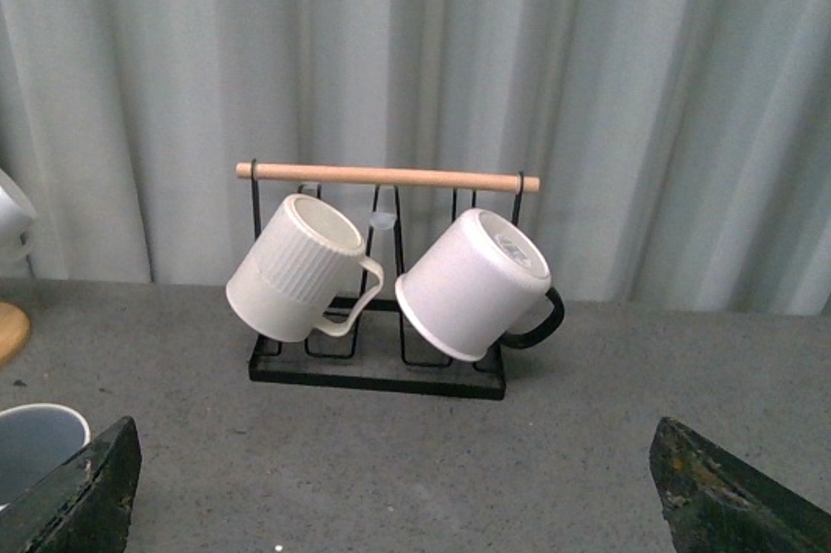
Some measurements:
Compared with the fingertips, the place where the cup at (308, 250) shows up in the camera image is higher.
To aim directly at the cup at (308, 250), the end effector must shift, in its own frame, down.
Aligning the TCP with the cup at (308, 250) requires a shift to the left.
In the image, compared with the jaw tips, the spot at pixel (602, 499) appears lower.
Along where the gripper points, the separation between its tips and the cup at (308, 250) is 34.5 cm.
